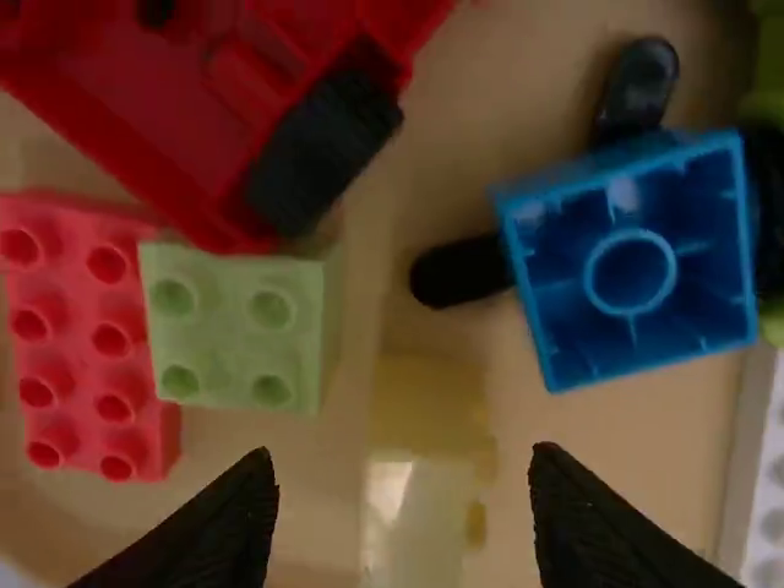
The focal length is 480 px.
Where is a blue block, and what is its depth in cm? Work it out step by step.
Pixel: (717, 263)
Opposite edges: (610, 145), (664, 364)
Apparent size = √((664 − 610)² + (364 − 145)²) = 226 px
True size ≈ 3.7 cm
Distance = focal length × true size / apparent size = 480 × 3.7 / 226 = 7.9 cm
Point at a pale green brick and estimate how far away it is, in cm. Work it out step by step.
Pixel: (234, 325)
Opposite edges: (149, 322), (322, 333)
Apparent size = √((322 − 149)² + (333 − 322)²) = 173 px
True size ≈ 3.2 cm
Distance = focal length × true size / apparent size = 480 × 3.2 / 173 = 8.9 cm
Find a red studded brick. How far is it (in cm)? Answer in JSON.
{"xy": [92, 332], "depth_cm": 9.8}
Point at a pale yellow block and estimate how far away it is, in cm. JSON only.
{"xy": [430, 412], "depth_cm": 9.1}
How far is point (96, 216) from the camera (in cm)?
9.0
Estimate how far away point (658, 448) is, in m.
0.116
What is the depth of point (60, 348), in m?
0.103
